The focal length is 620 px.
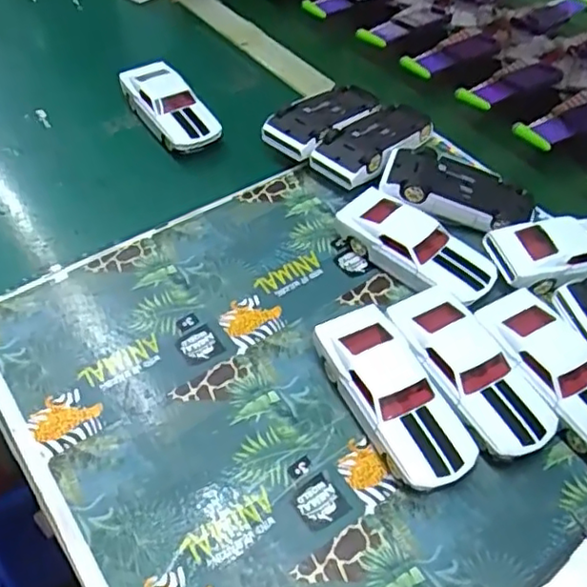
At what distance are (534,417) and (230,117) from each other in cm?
41.8

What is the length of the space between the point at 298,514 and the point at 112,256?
0.831 ft

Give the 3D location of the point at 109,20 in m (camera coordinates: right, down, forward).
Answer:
(-0.242, -0.358, 0.813)

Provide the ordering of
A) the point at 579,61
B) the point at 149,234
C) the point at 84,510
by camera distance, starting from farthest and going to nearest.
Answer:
the point at 579,61, the point at 149,234, the point at 84,510

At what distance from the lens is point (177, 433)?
0.401 meters

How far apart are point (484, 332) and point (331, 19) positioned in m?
0.478

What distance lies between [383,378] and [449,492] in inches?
3.11

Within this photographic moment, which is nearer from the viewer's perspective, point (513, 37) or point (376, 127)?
point (376, 127)

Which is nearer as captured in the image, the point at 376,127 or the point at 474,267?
the point at 474,267

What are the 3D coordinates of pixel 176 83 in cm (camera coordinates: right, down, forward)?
(-11.3, -20.4, 60.2)

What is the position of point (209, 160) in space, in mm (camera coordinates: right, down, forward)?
(-81, -128, 598)

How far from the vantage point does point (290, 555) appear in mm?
354

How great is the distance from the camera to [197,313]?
0.463 m

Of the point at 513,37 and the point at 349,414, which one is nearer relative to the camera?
the point at 349,414

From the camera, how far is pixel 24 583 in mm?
969

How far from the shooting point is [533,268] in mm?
461

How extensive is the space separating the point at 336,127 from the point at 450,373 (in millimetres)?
256

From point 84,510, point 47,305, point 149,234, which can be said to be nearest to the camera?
point 84,510

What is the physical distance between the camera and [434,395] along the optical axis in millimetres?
394

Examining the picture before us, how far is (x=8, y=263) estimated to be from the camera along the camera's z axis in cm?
48.8

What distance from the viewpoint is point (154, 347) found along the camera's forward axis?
0.445 metres

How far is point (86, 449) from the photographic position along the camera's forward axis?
392 mm

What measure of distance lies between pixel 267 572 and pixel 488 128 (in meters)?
0.489
